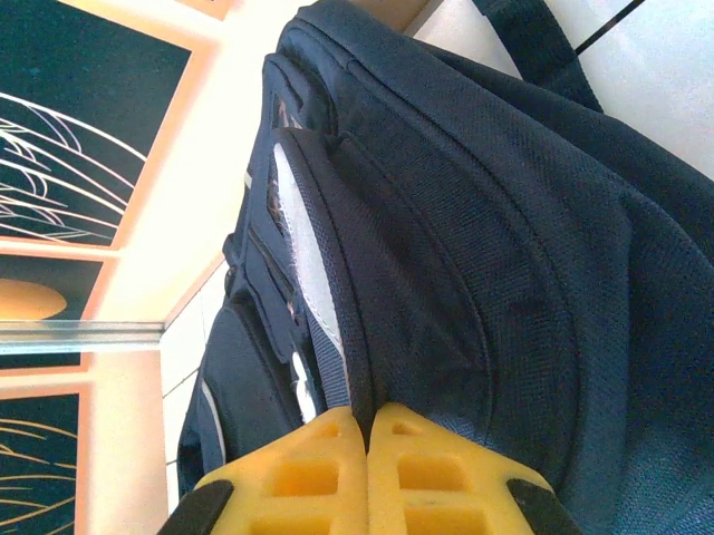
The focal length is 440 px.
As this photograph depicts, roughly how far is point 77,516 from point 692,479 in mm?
760

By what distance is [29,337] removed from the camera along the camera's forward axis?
0.660 metres

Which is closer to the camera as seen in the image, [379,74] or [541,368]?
[541,368]

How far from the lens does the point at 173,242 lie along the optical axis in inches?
20.77

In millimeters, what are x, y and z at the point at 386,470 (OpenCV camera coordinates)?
(4, 30, 66)

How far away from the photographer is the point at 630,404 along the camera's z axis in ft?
0.407

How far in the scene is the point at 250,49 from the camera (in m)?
0.313

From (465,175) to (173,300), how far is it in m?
0.634

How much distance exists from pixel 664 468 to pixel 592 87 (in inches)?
6.30

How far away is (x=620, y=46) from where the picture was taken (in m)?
0.190

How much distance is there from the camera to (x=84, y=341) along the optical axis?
0.701 meters

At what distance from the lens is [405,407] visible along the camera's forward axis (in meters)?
0.088

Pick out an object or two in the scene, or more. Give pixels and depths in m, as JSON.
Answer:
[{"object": "backpack", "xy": [480, 223], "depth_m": 0.126}]

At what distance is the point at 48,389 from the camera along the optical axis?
667 mm

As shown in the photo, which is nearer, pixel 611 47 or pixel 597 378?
pixel 597 378

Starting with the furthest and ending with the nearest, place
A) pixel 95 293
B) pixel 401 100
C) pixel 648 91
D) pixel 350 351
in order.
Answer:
1. pixel 95 293
2. pixel 648 91
3. pixel 401 100
4. pixel 350 351

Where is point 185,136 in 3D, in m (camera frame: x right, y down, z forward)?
(-0.147, -0.117, 0.378)

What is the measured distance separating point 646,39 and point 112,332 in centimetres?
78.7
